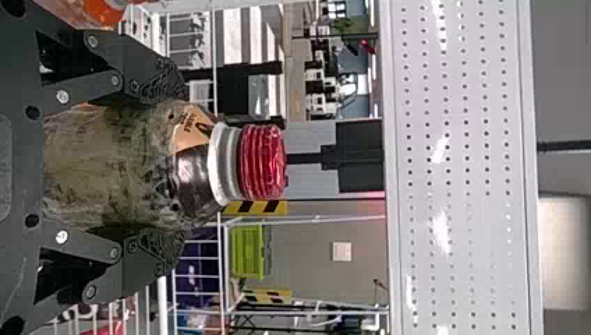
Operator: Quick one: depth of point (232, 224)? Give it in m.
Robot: approx. 1.810 metres
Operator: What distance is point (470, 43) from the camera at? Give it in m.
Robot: approx. 0.399 metres
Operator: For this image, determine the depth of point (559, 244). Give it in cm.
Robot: approx. 184.4 centimetres
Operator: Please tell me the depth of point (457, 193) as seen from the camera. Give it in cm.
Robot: approx. 40.4 centimetres
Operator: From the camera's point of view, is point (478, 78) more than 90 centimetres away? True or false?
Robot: false
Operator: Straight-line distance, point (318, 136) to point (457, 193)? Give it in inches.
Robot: approx. 65.3 inches
